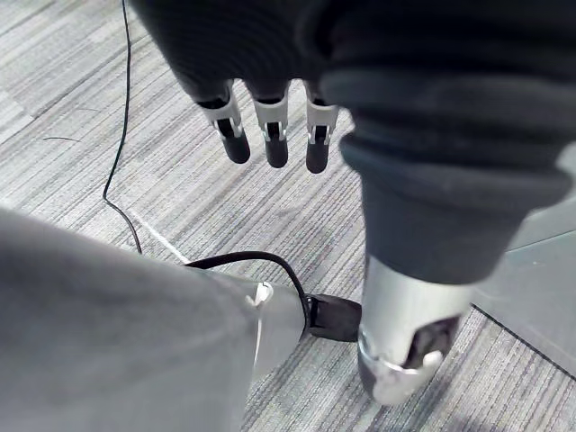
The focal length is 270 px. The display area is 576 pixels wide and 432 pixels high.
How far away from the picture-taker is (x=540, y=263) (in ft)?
0.918

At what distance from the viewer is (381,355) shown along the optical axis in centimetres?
12.9

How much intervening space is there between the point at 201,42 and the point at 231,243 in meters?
0.459

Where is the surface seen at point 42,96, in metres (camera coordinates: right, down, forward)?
(-0.559, -0.286, 0.604)

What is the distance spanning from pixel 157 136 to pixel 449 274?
62.1cm

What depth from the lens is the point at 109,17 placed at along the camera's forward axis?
2.258 ft

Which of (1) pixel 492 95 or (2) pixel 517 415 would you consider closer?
(1) pixel 492 95

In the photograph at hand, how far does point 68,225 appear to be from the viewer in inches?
19.95

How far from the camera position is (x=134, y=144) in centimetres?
56.4

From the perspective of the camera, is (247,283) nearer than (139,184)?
Yes

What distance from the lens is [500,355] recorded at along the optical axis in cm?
44.5

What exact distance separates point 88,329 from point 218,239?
0.414m

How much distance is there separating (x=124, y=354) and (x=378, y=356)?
0.358 ft

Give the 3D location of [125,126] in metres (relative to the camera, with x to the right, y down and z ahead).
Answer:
(-0.355, -0.209, 0.577)

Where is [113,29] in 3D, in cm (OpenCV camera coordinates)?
(-44.6, -48.7, 67.5)

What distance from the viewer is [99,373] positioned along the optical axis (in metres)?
0.098

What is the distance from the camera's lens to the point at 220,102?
134mm

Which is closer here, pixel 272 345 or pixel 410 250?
pixel 410 250

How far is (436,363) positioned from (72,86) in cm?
83.3

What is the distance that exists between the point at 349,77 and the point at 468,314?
53.6 cm

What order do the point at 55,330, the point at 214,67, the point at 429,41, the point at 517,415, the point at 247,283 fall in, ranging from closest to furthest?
the point at 429,41 → the point at 214,67 → the point at 55,330 → the point at 247,283 → the point at 517,415

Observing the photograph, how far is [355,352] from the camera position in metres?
0.446

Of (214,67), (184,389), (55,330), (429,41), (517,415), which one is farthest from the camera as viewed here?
(517,415)
